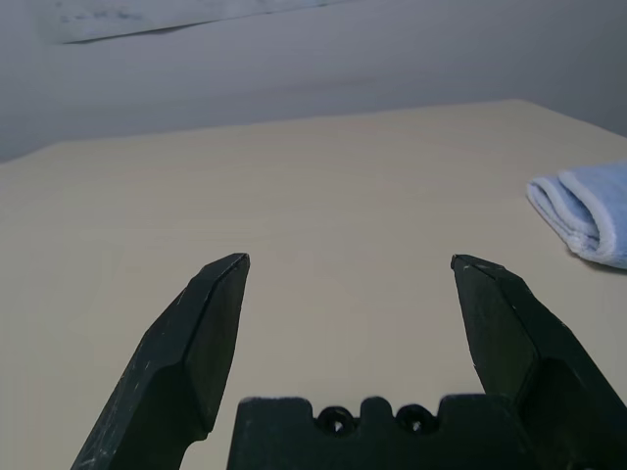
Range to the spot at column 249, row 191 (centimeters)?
49.1 cm.
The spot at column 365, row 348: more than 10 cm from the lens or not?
Yep.
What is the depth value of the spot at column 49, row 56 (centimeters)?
It's about 97.3 cm away.
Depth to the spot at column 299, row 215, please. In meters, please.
0.405 m, roughly.
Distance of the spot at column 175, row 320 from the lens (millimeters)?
The spot at column 175, row 320 sits about 88 mm away.
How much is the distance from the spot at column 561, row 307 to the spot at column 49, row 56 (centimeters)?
Straight line: 120.6 cm.
